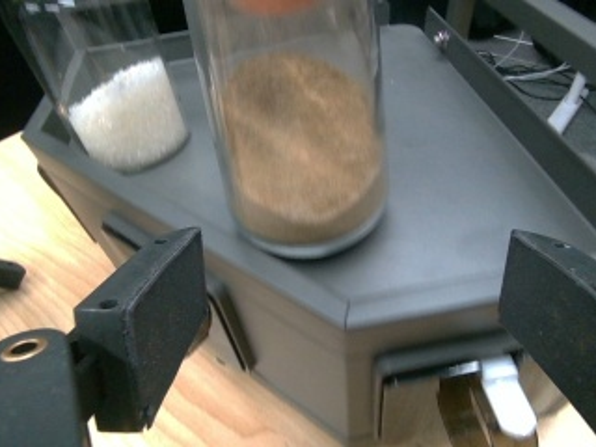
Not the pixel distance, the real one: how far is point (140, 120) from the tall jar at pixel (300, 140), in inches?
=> 4.1 inches
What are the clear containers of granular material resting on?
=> A dark grey platform
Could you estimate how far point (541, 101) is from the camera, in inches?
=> 60.9 inches
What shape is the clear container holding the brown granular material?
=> It is a cylinder.
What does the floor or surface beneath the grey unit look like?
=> It is a light, wood-look surface.
